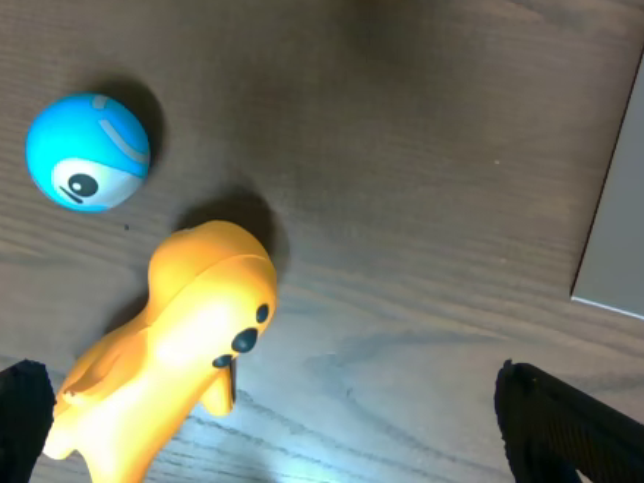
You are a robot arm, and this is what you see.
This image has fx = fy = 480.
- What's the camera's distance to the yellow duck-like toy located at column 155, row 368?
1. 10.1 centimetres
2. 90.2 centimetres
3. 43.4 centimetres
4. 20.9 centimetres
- 4. 20.9 centimetres
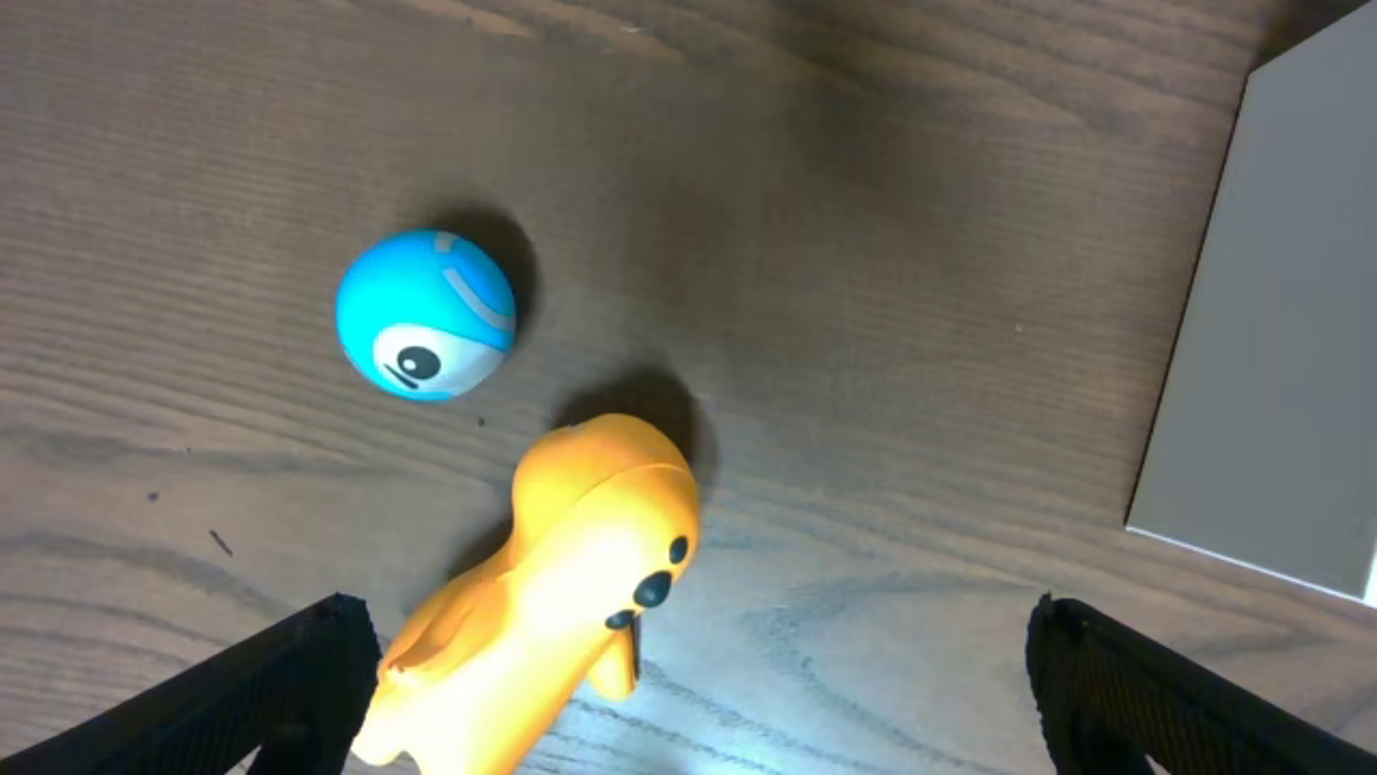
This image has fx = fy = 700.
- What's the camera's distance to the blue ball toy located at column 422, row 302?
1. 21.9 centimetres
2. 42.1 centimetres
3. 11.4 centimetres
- 1. 21.9 centimetres
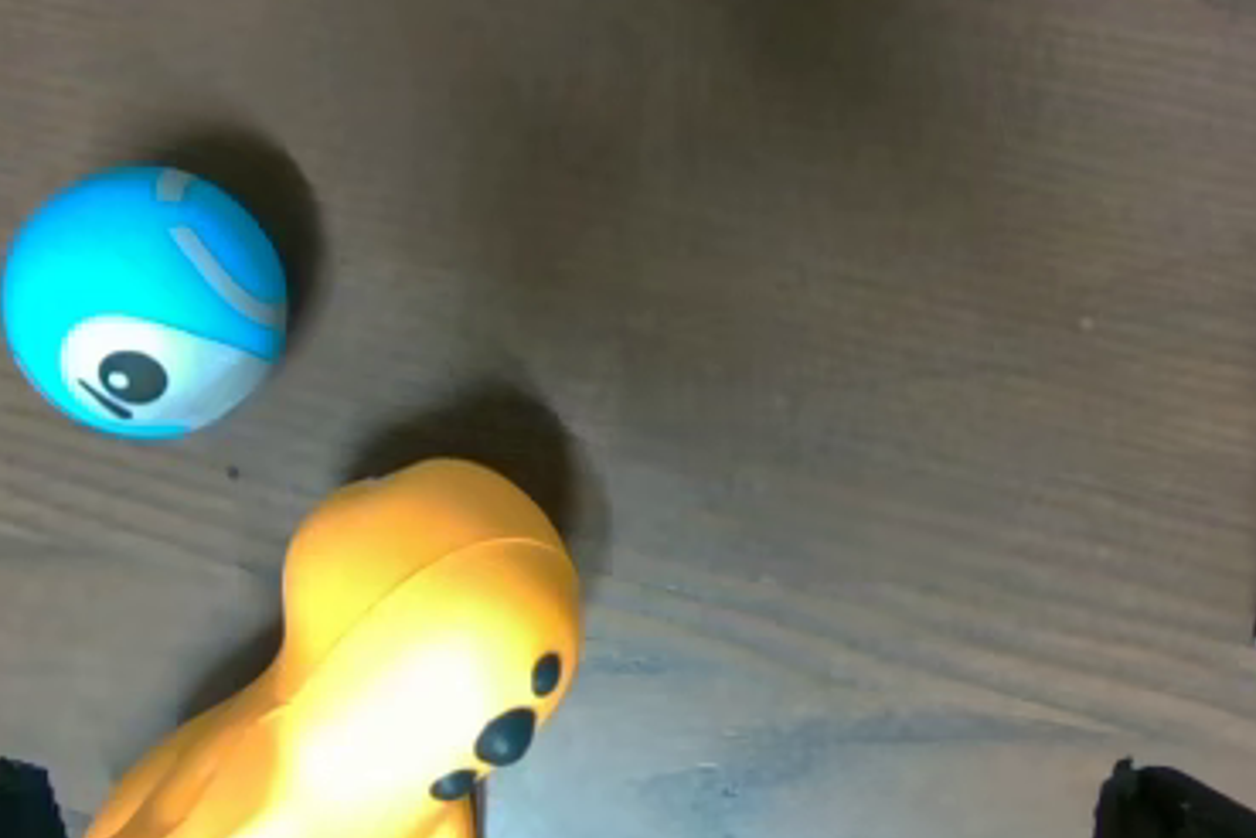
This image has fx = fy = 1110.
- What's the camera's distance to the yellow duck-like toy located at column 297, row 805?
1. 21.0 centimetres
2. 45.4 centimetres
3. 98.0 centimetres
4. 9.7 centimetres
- 1. 21.0 centimetres
